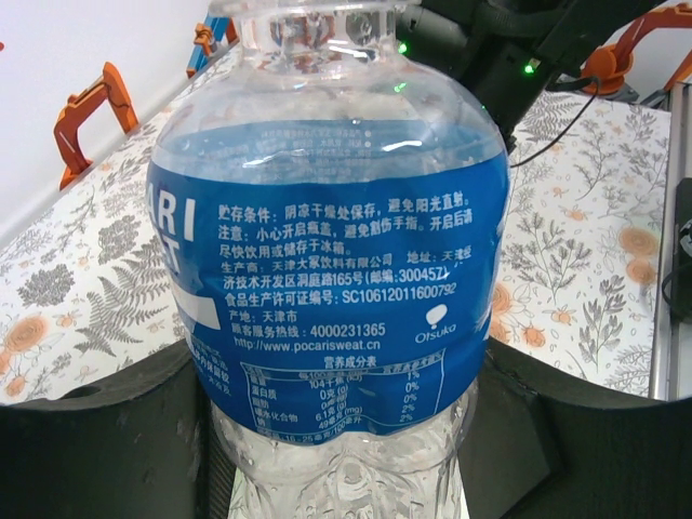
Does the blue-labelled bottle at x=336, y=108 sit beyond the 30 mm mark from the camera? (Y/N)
Y
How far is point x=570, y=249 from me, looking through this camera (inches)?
Looks like 17.9 in.
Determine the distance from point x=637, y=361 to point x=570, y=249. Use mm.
Looks like 130 mm.
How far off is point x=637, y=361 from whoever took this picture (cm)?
Point x=637, y=361 sits about 37.9 cm away.
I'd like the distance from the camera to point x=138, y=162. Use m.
0.595 m, roughly.
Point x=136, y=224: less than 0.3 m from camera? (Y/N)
N
